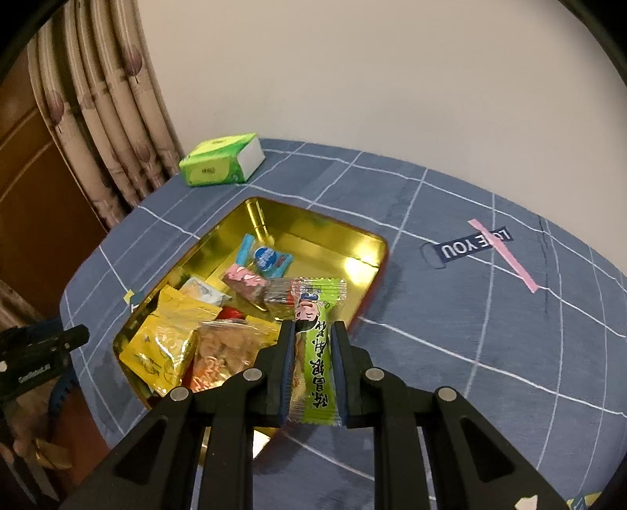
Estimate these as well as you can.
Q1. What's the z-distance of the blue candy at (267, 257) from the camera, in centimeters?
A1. 24.3

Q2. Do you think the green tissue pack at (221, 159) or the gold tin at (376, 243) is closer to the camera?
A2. gold tin

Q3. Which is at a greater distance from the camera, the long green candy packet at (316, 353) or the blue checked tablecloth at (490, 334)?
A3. blue checked tablecloth

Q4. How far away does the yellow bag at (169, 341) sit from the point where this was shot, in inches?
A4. 6.5

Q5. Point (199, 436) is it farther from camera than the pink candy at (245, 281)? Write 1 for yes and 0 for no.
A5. 0

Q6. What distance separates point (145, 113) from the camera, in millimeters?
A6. 569

